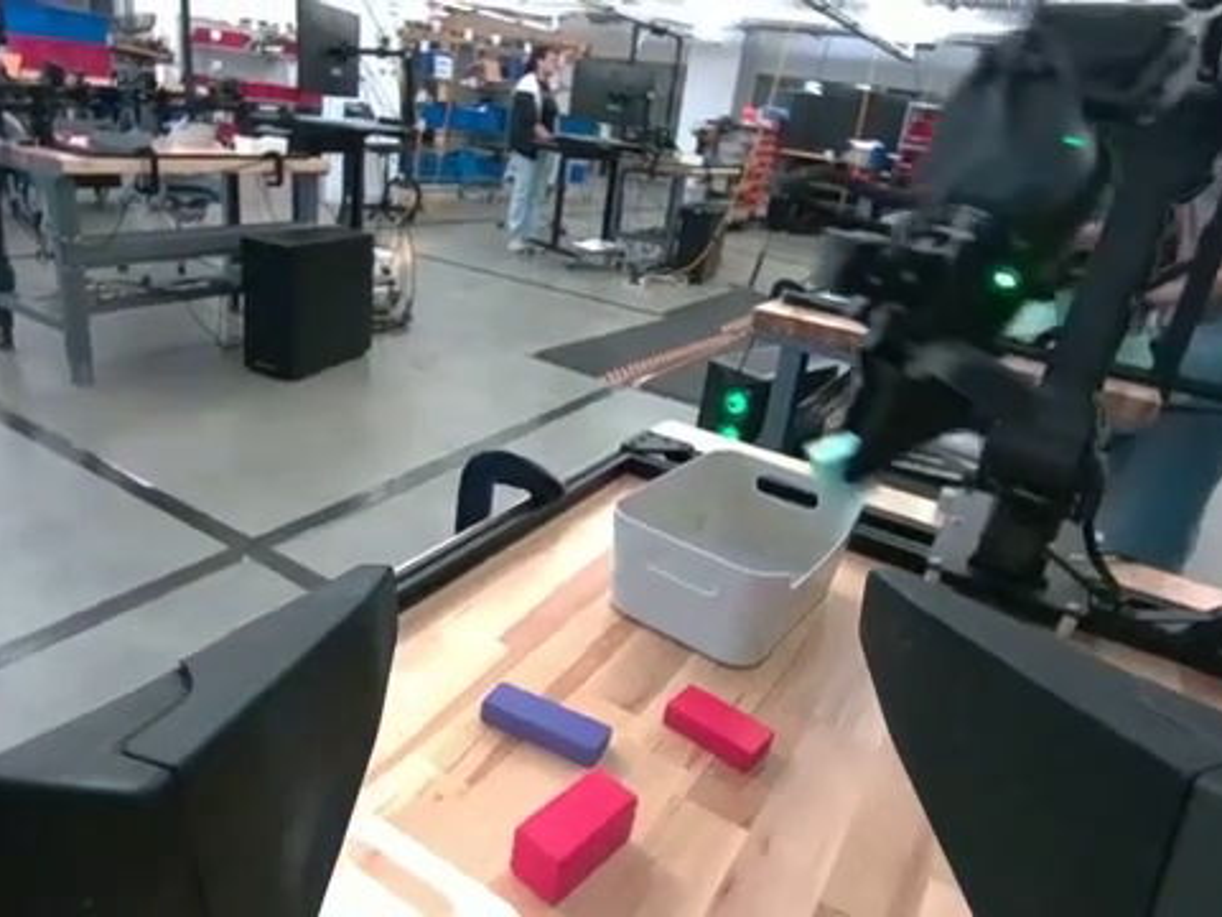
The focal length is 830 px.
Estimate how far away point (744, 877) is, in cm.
41.6
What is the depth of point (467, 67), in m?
5.026
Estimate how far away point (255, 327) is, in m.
3.444
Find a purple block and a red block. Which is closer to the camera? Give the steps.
Purple block: pixel (546, 724), depth ≈ 48.0 cm
Red block: pixel (574, 831), depth ≈ 39.4 cm
Compare the depths: 39.4 < 48.0
Closer to the camera: red block
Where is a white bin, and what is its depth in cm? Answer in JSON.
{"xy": [714, 520], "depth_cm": 73.0}
